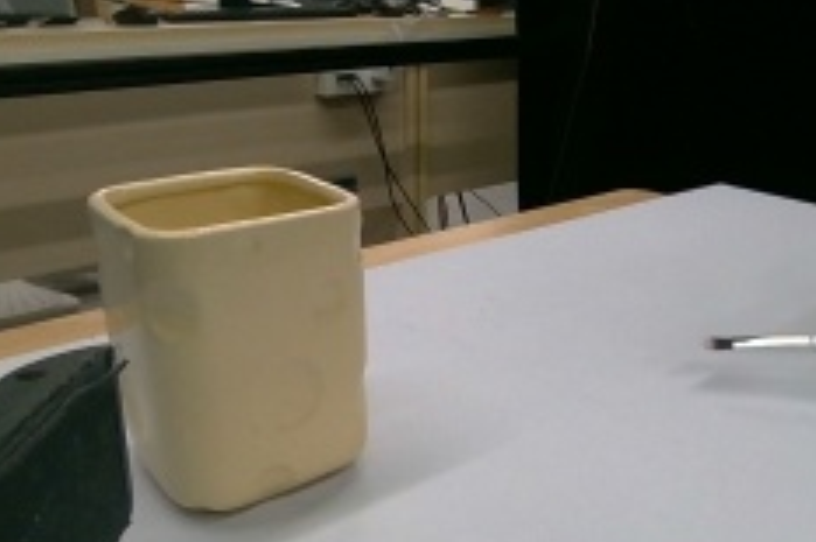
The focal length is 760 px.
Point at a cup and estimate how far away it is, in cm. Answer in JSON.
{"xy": [229, 246], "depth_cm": 23.8}
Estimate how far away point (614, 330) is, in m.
0.430
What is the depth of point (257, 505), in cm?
28.7
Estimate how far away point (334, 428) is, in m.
0.291
